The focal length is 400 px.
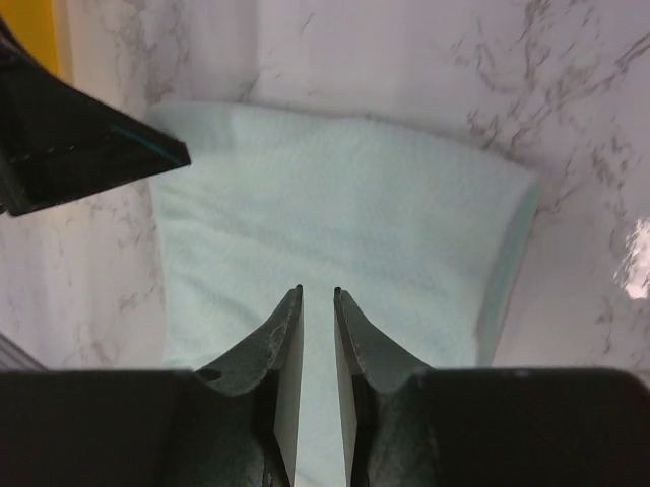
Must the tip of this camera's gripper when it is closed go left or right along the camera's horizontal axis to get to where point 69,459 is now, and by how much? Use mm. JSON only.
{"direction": "left", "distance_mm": 17}

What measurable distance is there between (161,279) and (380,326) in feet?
0.65

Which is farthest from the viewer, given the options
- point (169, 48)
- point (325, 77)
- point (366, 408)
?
point (169, 48)

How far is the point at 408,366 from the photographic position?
79 mm

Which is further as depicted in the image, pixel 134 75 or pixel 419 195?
pixel 134 75

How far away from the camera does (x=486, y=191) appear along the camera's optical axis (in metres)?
0.18

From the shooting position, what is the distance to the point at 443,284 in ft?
0.64

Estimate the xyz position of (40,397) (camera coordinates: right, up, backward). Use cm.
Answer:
(-2.4, -1.3, -3.3)

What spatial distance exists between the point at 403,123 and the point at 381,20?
0.05 meters

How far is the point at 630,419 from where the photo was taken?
3.1 centimetres

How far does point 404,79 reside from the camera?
0.615 feet

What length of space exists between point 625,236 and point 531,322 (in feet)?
0.17

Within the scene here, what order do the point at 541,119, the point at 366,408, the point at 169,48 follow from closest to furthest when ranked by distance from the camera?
1. the point at 366,408
2. the point at 541,119
3. the point at 169,48

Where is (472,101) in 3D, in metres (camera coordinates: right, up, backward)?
(0.066, 0.063, -0.173)

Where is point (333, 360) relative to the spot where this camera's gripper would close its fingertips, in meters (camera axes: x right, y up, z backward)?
(0.008, -0.050, -0.093)

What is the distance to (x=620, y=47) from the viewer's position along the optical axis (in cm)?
14.2

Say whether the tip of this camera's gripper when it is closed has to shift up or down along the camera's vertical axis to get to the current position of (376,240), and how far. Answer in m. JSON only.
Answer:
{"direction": "up", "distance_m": 0.023}

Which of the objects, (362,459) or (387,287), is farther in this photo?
(387,287)

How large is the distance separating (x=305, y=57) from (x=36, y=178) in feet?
0.48

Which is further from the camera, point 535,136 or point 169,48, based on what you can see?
point 169,48

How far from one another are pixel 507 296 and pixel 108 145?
0.21 metres

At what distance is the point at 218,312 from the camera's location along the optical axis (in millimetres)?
294

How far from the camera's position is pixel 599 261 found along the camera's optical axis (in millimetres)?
157

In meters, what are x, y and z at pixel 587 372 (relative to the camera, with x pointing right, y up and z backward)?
(0.023, -0.011, -0.034)

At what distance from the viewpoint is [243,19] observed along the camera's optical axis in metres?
0.23

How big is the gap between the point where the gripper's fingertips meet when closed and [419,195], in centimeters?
8.0

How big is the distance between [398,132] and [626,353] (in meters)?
0.14
